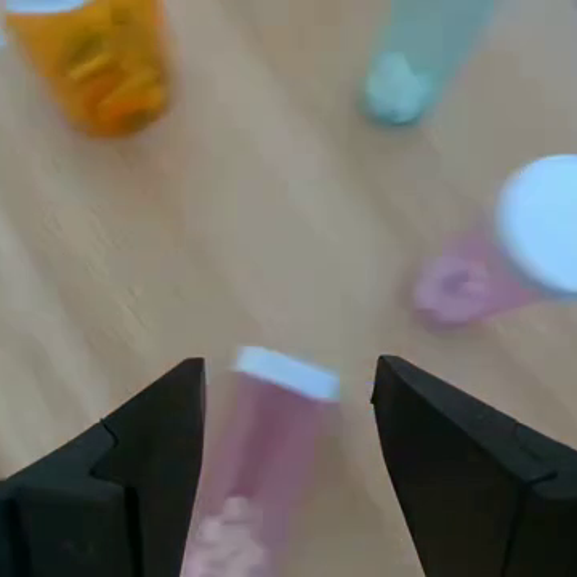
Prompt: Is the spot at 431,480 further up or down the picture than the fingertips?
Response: down

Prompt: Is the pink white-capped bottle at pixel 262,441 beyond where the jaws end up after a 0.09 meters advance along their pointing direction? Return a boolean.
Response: true

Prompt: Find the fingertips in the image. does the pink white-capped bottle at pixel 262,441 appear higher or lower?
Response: lower

